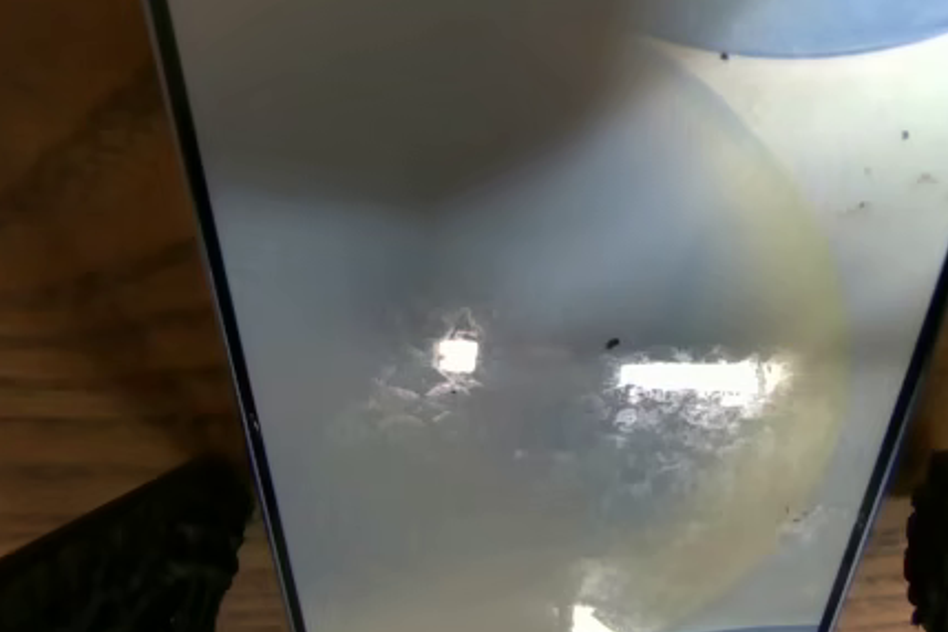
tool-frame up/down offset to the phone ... Up 6 centimetres.
